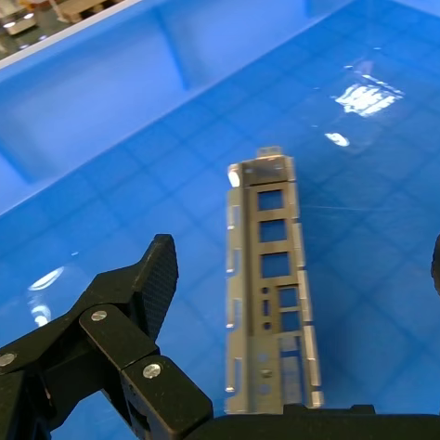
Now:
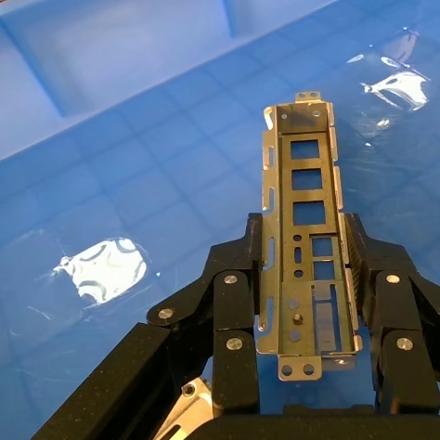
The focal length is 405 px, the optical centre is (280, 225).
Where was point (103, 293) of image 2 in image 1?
hidden
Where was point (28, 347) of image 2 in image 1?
hidden
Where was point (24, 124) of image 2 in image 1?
out of view
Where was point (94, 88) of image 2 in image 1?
[58, 153]
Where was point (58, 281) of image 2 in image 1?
hidden
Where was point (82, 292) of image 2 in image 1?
hidden
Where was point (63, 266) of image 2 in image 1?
hidden
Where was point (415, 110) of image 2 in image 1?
[361, 150]
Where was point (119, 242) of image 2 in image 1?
hidden
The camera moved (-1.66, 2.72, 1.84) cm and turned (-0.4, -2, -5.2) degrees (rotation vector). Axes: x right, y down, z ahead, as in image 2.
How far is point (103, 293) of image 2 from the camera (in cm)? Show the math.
In image 1: hidden, so can't triangulate
Depth by eye ≈ 20.8 cm
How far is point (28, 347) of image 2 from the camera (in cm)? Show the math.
In image 1: hidden, so can't triangulate
Depth by eye ≈ 19.5 cm
